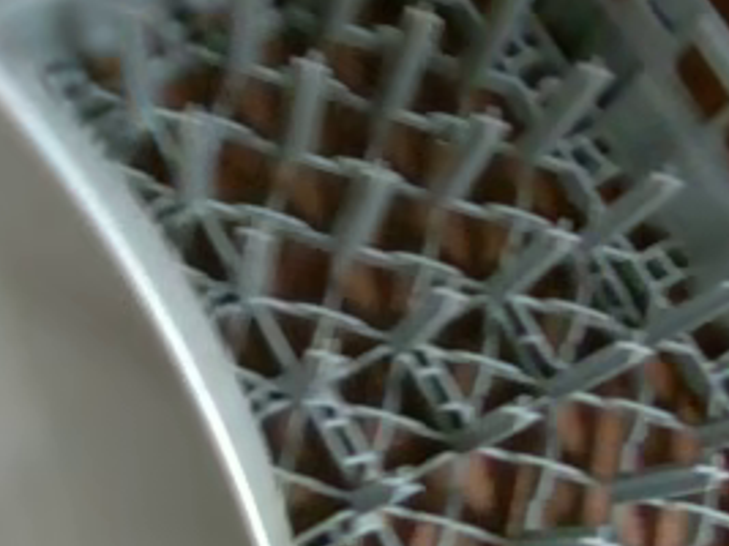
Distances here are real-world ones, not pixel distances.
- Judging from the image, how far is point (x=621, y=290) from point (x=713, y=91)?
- 9.5 centimeters.
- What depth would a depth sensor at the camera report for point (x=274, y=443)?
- 38.2 centimeters.
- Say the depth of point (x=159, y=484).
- 10.7 centimeters.
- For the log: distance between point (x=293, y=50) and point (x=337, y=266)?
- 11.4 centimeters.
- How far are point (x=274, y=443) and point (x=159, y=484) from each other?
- 28.0 centimeters.
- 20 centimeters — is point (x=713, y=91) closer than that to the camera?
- No.
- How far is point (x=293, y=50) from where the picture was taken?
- 44.1 centimeters.
